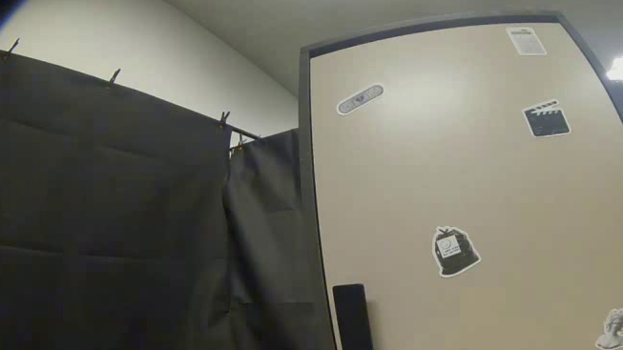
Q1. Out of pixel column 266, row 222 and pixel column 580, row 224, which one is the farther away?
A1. pixel column 266, row 222

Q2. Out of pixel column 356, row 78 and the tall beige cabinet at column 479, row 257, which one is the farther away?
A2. pixel column 356, row 78

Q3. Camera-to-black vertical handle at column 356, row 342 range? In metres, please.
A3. 0.240

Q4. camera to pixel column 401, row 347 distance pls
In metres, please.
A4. 0.235

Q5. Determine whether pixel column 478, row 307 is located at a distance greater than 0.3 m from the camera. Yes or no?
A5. No.

